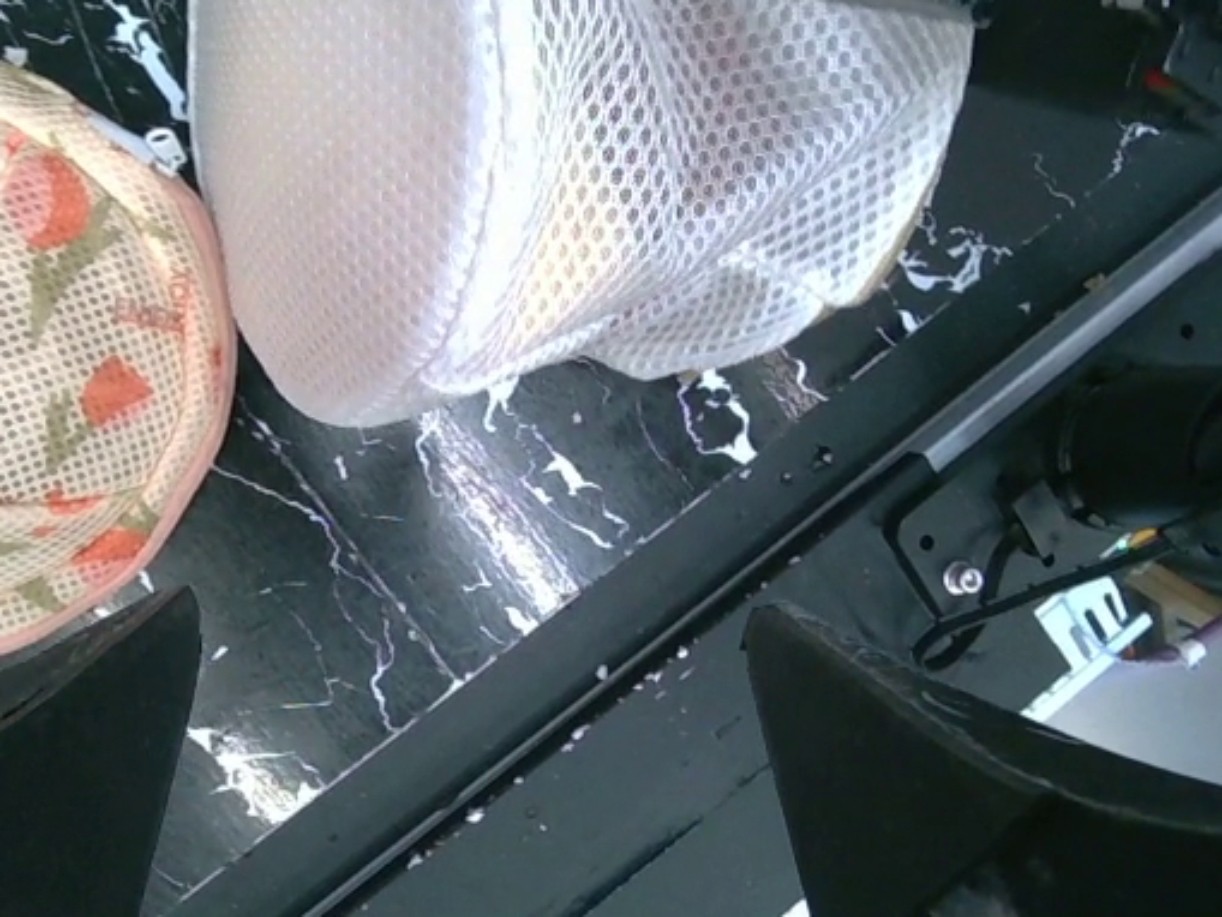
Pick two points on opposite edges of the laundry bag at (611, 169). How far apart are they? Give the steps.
Physical size ~ 20.8 cm
Opposite edges: (200, 169), (937, 169)
Apparent size = 937 - 200 = 737 px
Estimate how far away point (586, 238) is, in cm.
21.2
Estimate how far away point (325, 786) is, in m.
0.34
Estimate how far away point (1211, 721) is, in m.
0.41
